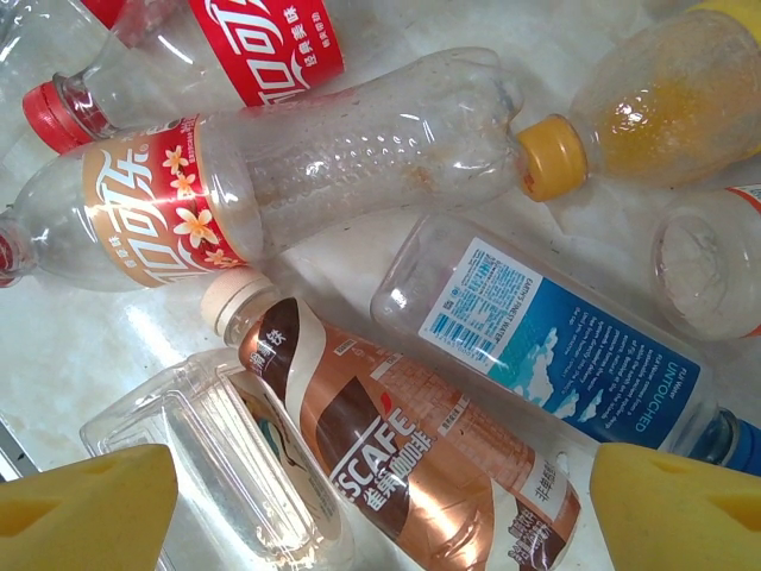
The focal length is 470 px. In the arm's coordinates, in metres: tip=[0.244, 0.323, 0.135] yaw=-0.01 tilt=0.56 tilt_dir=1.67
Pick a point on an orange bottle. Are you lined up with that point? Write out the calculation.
Orange bottle: pixel (665, 95)
Going straight down, the gripper lands at: (396, 412)
Offset right in the image ≈ 0.101 m
Offset up in the image ≈ 0.114 m
Image right, in the arm's axes = (cos(yaw), sin(yaw)) = (cos(-0.01), sin(-0.01)) = (1.000, -0.010)
Image up, in the arm's axes = (-sin(yaw), cos(yaw)) = (0.010, 1.000)
Move = offset right * image right + offset up * image up = 0.101 * (1.000, -0.010) + 0.114 * (0.010, 1.000) = (0.102, 0.113) m
New position = tip + move = (0.244, 0.323) + (0.102, 0.113) = (0.346, 0.436) m
Length of the move = sqrt(0.102^2 + 0.113^2) = 0.152 m
Lined up (within 0.02 m)? 0.152 >= 0.02, so no
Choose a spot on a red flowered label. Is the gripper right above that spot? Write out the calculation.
Red flowered label: pixel (188, 205)
Going straight down, the gripper lands at: (396, 412)
Offset right in the image ≈ -0.074 m
Offset up in the image ≈ 0.074 m
Image right, in the arm's axes = (cos(yaw), sin(yaw)) = (cos(-0.01), sin(-0.01)) = (1.000, -0.010)
Image up, in the arm's axes = (-sin(yaw), cos(yaw)) = (0.010, 1.000)
Move = offset right * image right + offset up * image up = -0.074 * (1.000, -0.010) + 0.074 * (0.010, 1.000) = (-0.073, 0.075) m
New position = tip + move = (0.244, 0.323) + (-0.073, 0.075) = (0.171, 0.398) m
Length of the move = sqrt((-0.073)^2 + 0.075^2) = 0.105 m
Lined up (within 0.02 m)? 0.105 >= 0.02, so no
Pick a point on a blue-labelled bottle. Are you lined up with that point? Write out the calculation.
Blue-labelled bottle: pixel (560, 345)
Going straight down, the gripper lands at: (396, 412)
Offset right in the image ≈ 0.056 m
Offset up in the image ≈ 0.024 m
Image right, in the arm's axes = (cos(yaw), sin(yaw)) = (cos(-0.01), sin(-0.01)) = (1.000, -0.010)
Image up, in the arm's axes = (-sin(yaw), cos(yaw)) = (0.010, 1.000)
Move = offset right * image right + offset up * image up = 0.056 * (1.000, -0.010) + 0.024 * (0.010, 1.000) = (0.056, 0.023) m
New position = tip + move = (0.244, 0.323) + (0.056, 0.023) = (0.300, 0.346) m
Length of the move = sqrt(0.056^2 + 0.023^2) = 0.061 m
Lined up (within 0.02 m)? 0.061 >= 0.02, so no
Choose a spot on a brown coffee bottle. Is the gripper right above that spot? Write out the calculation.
Brown coffee bottle: pixel (404, 464)
Going straight down, the gripper lands at: (396, 412)
Offset right in the image ≈ 0.002 m
Offset up in the image ≈ -0.016 m
Image right, in the arm's axes = (cos(yaw), sin(yaw)) = (cos(-0.01), sin(-0.01)) = (1.000, -0.010)
Image up, in the arm's axes = (-sin(yaw), cos(yaw)) = (0.010, 1.000)
Move = offset right * image right + offset up * image up = 0.002 * (1.000, -0.010) + (-0.016) * (0.010, 1.000) = (0.002, -0.016) m
New position = tip + move = (0.244, 0.323) + (0.002, -0.016) = (0.246, 0.307) m
Length of the move = sqrt(0.002^2 + (-0.016)^2) = 0.016 m
Lined up (within 0.02 m)? 0.016 < 0.02, so yes
